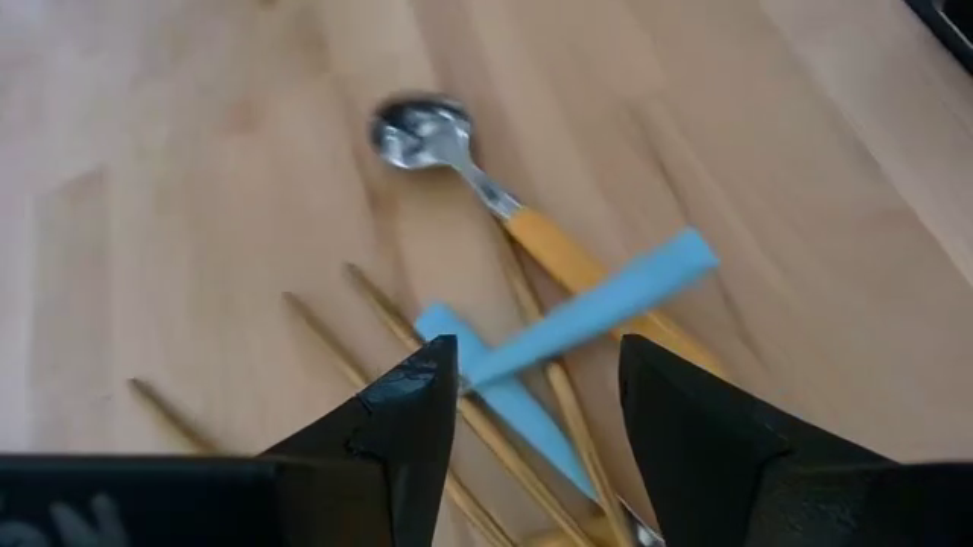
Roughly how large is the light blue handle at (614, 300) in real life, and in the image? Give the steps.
Real size ≈ 8.6 cm
Edges: (478, 387), (706, 243)
Apparent size = √((706 − 478)² + (387 − 243)²) = 270 px
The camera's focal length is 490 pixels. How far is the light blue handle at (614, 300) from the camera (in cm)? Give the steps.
Depth = focal length × real size ÷ apparent size = 490 × 8.6 ÷ 270 = 15.6 cm
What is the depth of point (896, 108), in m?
0.18
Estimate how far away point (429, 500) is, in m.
0.08
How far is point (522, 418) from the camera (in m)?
0.16
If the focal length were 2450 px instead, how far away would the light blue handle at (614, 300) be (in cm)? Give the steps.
Depth = focal length × real size ÷ apparent size = 2450 × 8.6 ÷ 270 = 78.0 cm
